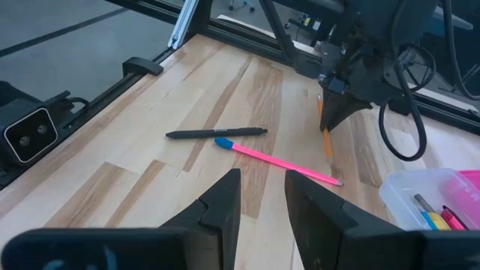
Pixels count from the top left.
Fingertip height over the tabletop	0.148 m
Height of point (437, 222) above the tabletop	0.017 m
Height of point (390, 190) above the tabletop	0.026 m
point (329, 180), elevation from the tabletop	0.000 m
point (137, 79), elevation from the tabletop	0.000 m
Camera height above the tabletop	0.232 m
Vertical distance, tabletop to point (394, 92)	0.117 m
